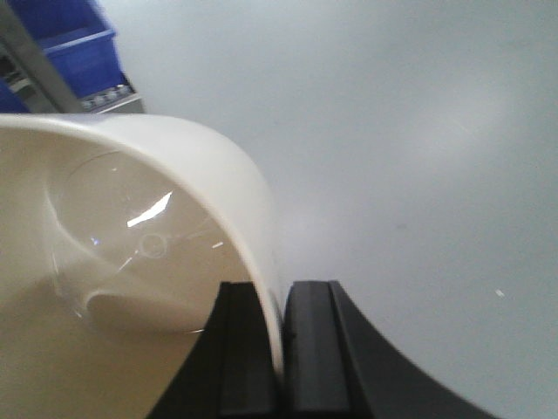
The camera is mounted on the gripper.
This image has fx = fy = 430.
The picture puts pixel (193, 181) at a depth of 10.7 cm.
Pixel (216, 190) lies at a distance from pixel (314, 314) of about 4.1 cm.
Pixel (216, 190) lies at roughly 11.5 cm from the camera.
Pixel (458, 364) and pixel (248, 88) differ in depth, and the closer of them is pixel (458, 364).
By my estimate, pixel (540, 208) is 126.0 cm from the camera.
